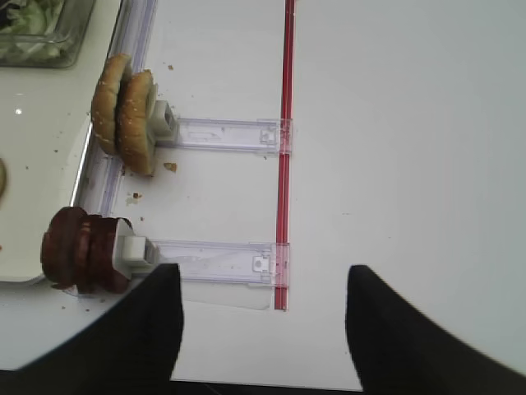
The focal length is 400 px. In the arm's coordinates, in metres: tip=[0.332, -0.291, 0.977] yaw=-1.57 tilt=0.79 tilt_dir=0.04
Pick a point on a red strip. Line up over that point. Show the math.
Red strip: pixel (282, 226)
Spot straight below the gripper: (272, 338)
Gap right in the image ~ 0.009 m
Gap up in the image ~ 0.094 m
Image right, in the arm's axes = (cos(yaw), sin(yaw)) = (cos(-1.57), sin(-1.57)) = (0.001, -1.000)
Image up, in the arm's axes = (-sin(yaw), cos(yaw)) = (1.000, 0.001)
Move = gap right * image right + gap up * image up = 0.009 * (0.001, -1.000) + 0.094 * (1.000, 0.001) = (0.094, -0.009) m
Goal = tip + move = (0.332, -0.291) + (0.094, -0.009) = (0.426, -0.300) m
Distance to move = sqrt(0.094**2 + (-0.009)**2) = 0.094 m
Lined up before moving (within 0.02 m)? 0.094 >= 0.02, so no
